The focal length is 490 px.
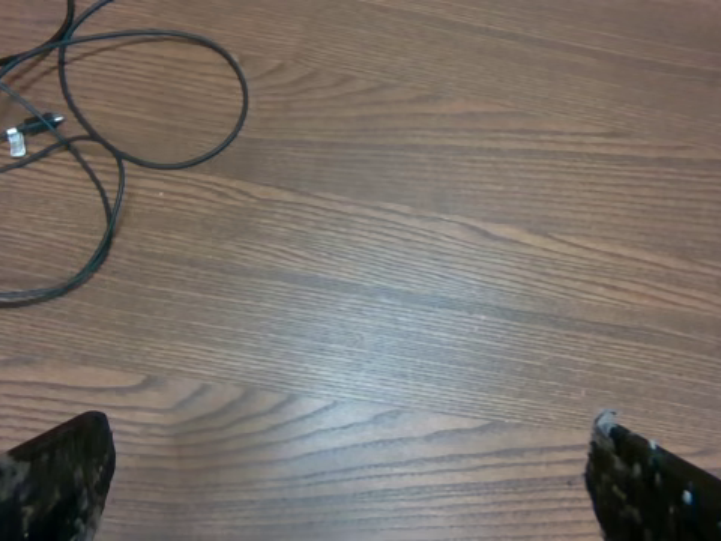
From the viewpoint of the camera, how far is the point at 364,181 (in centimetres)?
41.2

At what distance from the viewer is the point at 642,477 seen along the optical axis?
7.9 centimetres

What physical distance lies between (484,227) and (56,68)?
0.383 metres

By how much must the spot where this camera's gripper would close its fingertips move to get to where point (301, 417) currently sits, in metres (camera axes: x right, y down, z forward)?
(-0.041, 0.071, 0.254)

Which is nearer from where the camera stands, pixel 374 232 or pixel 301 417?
pixel 301 417

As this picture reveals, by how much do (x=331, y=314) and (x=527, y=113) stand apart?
270 millimetres

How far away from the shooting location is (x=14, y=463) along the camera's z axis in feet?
0.228

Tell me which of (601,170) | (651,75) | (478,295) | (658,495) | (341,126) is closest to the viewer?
(658,495)

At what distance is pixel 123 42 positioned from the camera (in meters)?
0.418

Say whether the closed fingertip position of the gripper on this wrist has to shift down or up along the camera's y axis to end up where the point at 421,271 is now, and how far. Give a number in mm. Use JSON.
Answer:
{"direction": "up", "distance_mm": 33}

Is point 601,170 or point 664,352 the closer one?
point 664,352

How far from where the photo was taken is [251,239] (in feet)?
1.254

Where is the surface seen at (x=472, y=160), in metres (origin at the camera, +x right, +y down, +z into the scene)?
(0.099, -0.098, 0.434)

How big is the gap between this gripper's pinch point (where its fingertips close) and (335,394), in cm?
26.8

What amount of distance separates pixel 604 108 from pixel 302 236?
1.065 feet

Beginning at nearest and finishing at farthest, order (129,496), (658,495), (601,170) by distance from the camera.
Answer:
(658,495)
(129,496)
(601,170)

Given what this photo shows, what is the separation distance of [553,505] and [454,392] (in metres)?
0.108

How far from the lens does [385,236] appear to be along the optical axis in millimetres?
400

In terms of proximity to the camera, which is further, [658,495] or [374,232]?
[374,232]

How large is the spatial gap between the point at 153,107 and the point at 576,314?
0.391 metres

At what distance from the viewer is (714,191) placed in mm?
465

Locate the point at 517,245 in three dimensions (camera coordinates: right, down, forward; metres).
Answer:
(0.133, -0.021, 0.416)

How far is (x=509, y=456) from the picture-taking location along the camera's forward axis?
0.363 meters

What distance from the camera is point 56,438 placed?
0.257 feet

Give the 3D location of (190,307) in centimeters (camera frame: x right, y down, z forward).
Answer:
(-12.6, 2.7, 36.0)

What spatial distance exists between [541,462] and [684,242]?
0.803 ft

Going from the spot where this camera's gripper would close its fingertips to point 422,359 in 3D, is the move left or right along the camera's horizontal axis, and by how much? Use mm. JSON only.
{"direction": "right", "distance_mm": 49}
